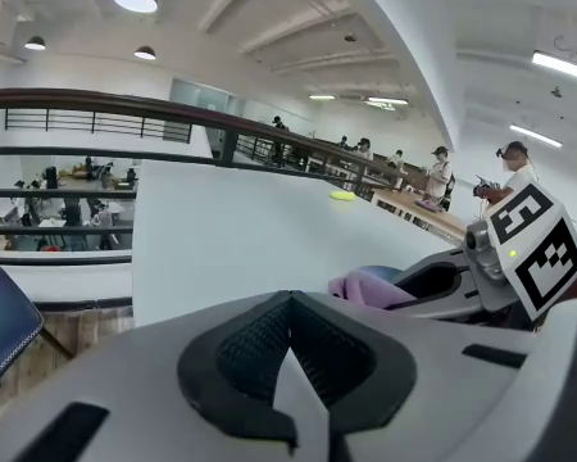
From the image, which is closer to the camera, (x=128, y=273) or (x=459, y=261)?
(x=459, y=261)

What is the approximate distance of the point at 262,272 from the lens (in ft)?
0.967

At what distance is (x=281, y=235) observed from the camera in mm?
420

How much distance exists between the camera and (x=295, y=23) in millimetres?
2793

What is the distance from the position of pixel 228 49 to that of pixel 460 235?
7518mm

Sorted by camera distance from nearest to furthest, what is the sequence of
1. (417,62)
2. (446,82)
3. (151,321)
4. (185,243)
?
(151,321)
(185,243)
(417,62)
(446,82)

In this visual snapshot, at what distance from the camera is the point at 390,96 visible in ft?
14.607

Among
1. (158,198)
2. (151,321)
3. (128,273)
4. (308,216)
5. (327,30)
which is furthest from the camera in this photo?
(327,30)

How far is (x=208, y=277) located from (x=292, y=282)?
12.1 centimetres

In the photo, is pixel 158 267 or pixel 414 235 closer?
pixel 158 267

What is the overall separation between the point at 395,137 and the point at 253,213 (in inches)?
247.89

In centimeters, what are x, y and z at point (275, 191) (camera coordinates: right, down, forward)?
(-5.0, -14.4, 70.4)

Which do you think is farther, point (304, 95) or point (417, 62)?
point (304, 95)

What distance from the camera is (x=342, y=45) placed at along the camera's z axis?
125.40 inches

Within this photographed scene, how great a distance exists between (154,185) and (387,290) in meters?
0.546

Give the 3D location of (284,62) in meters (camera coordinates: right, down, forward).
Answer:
(-0.147, -5.496, 4.907)

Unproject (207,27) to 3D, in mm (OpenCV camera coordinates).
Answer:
(-2393, -5688, 3452)

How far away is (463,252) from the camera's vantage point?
173 millimetres

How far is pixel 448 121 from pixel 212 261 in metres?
4.516

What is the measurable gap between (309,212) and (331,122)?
660.6 centimetres

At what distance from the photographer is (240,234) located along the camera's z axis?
1.231 ft

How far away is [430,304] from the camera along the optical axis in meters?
0.151

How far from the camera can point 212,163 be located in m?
0.866
